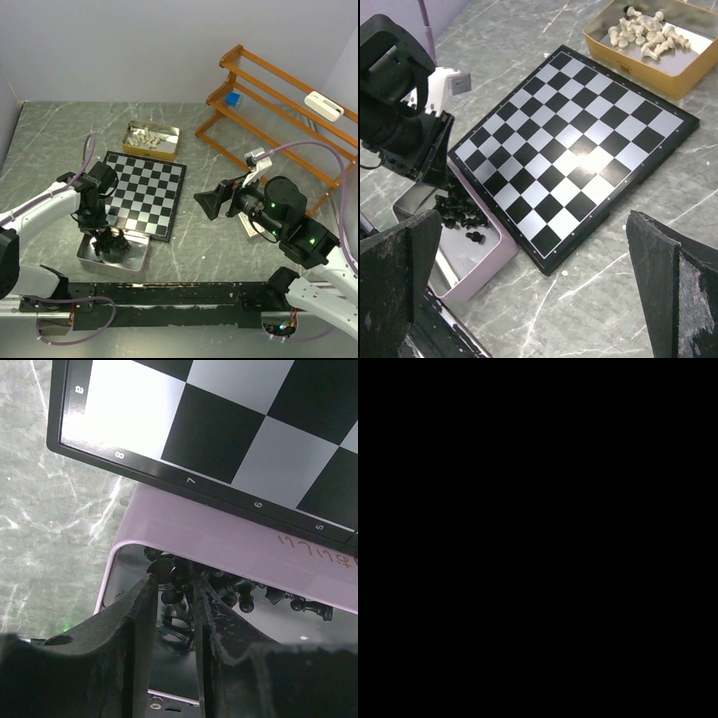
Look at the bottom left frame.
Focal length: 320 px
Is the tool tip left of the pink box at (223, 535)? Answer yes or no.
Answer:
Yes.
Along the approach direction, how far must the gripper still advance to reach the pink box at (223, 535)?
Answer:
7 mm.
